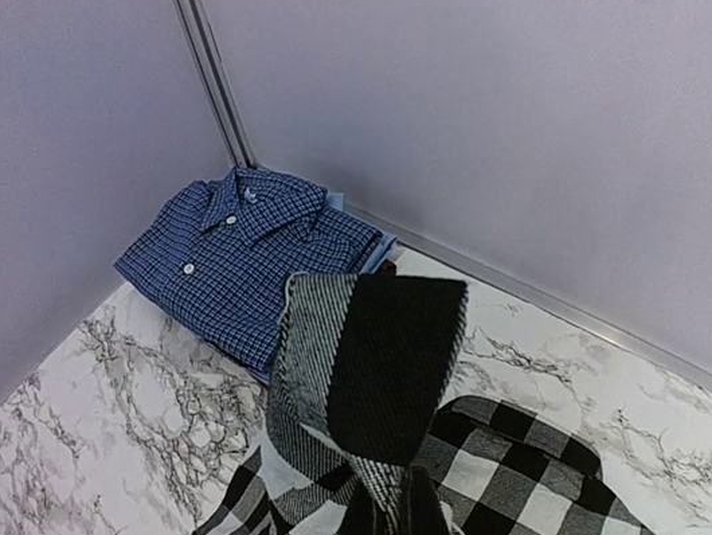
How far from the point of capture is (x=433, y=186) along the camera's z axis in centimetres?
53.0

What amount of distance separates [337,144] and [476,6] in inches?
11.64

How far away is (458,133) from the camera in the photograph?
45.2cm

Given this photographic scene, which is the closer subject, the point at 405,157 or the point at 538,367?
the point at 538,367

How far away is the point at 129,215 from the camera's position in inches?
26.55

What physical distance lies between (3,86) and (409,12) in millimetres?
496

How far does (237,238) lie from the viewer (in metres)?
0.51

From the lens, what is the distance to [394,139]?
0.52 m

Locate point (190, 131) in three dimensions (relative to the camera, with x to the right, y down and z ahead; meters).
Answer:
(-0.274, -0.223, 0.706)

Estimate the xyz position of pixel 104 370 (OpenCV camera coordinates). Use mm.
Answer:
(-331, 135, 537)

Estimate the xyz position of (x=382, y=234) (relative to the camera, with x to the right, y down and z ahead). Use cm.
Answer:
(2.9, -3.7, 51.9)

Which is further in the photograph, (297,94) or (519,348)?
(297,94)

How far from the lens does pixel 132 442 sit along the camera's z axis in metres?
0.46

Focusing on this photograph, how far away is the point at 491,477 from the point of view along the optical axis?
0.36 metres

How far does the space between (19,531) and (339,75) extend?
67.5 centimetres

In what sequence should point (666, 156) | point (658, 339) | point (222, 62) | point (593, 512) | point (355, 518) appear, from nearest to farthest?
point (355, 518) < point (666, 156) < point (593, 512) < point (658, 339) < point (222, 62)

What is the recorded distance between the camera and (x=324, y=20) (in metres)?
0.47

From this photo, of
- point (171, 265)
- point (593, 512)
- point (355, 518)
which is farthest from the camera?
point (171, 265)

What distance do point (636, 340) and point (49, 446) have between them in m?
0.71

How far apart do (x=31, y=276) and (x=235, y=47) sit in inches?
17.59

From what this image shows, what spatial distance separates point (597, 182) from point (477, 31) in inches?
6.77

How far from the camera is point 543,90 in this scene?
35.3 cm

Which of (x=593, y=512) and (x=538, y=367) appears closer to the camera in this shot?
(x=593, y=512)
